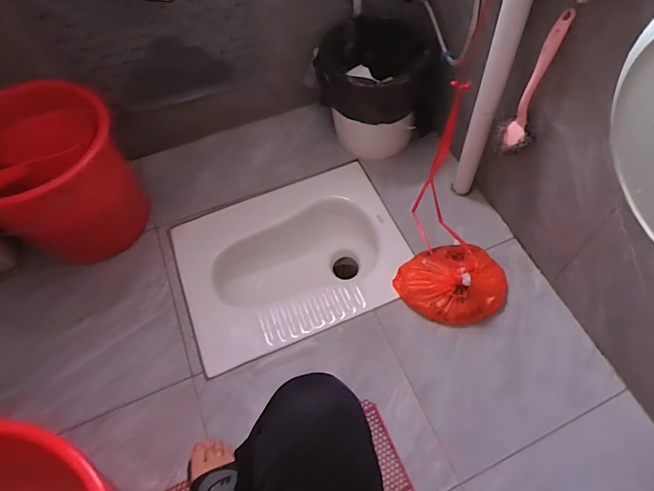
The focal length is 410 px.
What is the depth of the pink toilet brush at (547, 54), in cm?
74.6
